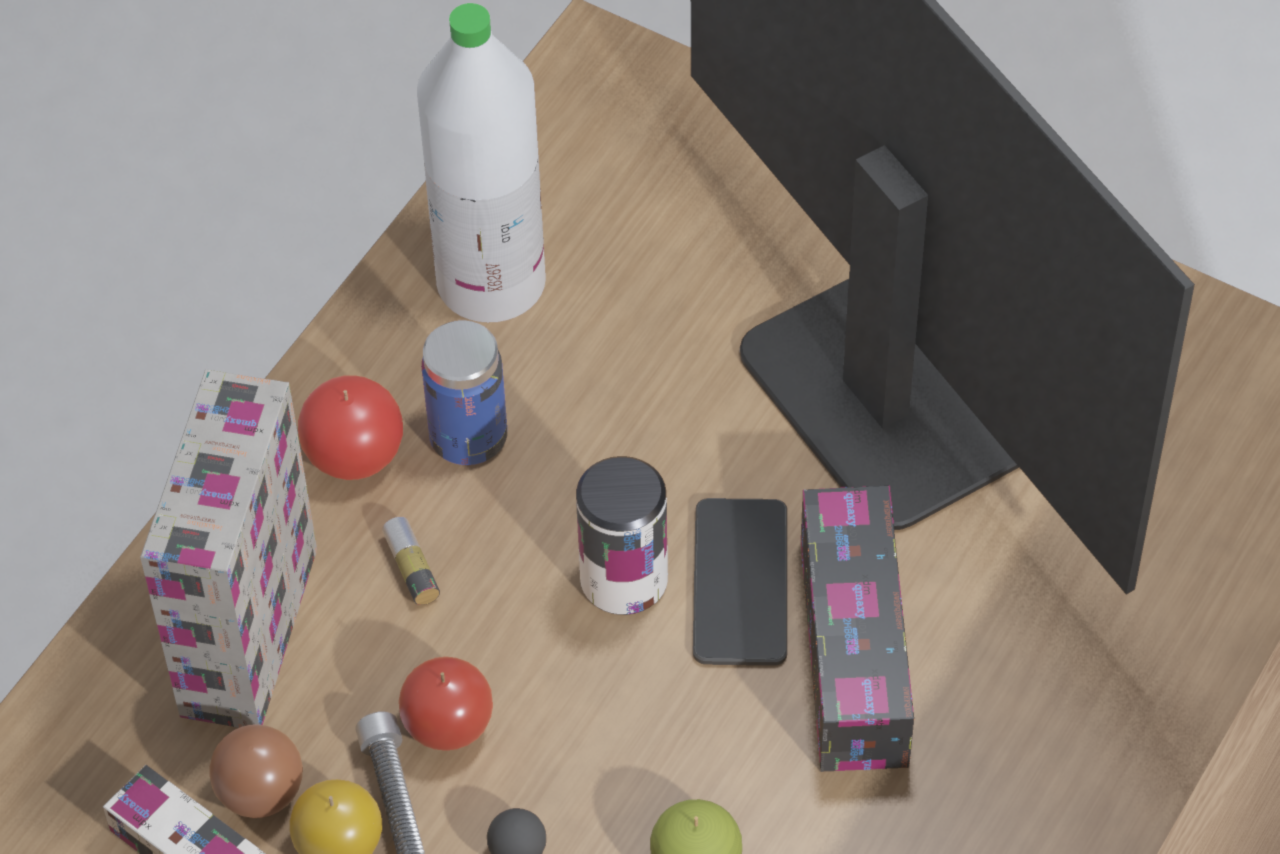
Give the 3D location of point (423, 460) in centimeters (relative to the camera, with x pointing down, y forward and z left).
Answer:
(2.6, 263.0, 16.8)

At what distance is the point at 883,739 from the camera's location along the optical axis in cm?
243.1

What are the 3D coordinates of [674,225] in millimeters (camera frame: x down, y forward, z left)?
(-164, 2760, -28)

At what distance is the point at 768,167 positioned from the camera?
104.87 inches

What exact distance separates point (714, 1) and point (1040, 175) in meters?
0.446

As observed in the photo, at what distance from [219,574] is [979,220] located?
58.0cm

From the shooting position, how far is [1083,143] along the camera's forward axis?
3603mm

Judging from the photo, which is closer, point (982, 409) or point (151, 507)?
point (982, 409)

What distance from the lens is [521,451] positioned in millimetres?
2634

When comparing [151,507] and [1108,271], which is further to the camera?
[151,507]

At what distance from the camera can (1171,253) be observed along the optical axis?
3516mm

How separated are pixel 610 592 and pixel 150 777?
1.194 ft

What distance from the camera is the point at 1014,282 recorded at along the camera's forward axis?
235.8cm

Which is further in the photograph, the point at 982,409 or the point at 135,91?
the point at 135,91

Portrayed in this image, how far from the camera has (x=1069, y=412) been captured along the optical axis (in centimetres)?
237.6

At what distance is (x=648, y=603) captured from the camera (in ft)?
8.330

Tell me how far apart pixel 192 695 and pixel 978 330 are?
24.77 inches

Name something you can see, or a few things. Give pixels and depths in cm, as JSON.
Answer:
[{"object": "monitor", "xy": [949, 270], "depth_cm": 244.6}, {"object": "ball", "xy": [256, 771], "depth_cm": 240.2}]
